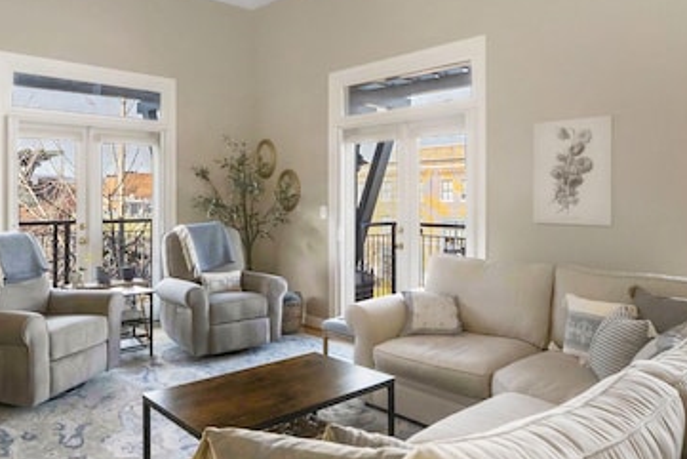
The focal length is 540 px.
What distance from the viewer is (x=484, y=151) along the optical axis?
13.7 feet

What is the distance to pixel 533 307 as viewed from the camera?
3401 millimetres

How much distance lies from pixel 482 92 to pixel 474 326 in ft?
5.78

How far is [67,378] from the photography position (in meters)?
3.33

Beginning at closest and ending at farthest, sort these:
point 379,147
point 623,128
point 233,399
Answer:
1. point 233,399
2. point 623,128
3. point 379,147

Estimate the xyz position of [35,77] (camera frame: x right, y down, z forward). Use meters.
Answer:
(-2.69, -1.33, 4.45)

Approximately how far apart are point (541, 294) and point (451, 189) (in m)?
1.37

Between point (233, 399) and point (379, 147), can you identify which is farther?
point (379, 147)

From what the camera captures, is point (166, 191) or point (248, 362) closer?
point (248, 362)

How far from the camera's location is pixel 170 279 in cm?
462

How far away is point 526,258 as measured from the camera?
4.02 m

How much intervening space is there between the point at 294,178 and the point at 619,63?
3.16 meters

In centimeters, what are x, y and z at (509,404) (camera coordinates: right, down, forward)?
(68, 72, 239)

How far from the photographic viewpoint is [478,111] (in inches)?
165

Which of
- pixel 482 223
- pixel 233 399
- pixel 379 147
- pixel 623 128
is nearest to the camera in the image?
pixel 233 399

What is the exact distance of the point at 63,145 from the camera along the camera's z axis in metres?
4.68

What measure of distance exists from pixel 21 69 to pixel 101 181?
1.18m

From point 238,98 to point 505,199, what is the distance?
322 cm

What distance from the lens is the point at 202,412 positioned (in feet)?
7.48

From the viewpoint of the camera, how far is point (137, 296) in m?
4.44

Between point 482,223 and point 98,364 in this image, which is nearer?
point 98,364

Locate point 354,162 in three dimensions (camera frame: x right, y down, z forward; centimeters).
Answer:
(9, -66, 524)

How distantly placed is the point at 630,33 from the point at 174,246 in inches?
146
